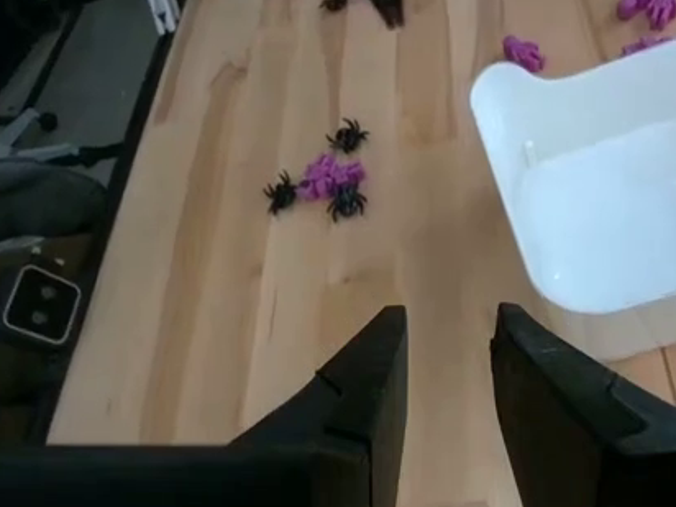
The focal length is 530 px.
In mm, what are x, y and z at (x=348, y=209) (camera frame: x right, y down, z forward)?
(8, -28, 345)

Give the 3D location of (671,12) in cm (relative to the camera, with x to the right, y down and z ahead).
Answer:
(21.2, -15.4, 31.2)

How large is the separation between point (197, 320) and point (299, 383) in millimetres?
89

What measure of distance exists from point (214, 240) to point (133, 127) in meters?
0.18

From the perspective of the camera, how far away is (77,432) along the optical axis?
350 millimetres

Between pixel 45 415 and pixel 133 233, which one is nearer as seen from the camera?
pixel 45 415

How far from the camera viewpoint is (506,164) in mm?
264

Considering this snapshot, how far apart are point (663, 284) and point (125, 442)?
0.31m

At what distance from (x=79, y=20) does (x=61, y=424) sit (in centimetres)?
294.1

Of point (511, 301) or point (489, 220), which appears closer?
point (511, 301)

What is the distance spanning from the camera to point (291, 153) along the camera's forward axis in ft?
1.30

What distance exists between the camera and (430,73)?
381 millimetres

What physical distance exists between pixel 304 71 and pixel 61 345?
26.6cm

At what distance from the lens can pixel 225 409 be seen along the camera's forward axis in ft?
1.03

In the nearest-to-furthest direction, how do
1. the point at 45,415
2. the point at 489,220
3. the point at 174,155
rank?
the point at 489,220, the point at 45,415, the point at 174,155

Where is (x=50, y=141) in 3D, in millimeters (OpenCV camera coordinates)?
(-1142, -449, 2296)

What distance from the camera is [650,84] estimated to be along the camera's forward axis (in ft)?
0.85

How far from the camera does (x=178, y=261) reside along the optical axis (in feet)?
1.27

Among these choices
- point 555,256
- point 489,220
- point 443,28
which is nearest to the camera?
point 555,256

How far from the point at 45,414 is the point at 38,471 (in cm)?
37.9

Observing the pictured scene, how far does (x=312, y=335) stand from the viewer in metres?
0.31

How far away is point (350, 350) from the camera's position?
3.32 inches

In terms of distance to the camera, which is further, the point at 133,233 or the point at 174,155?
the point at 174,155
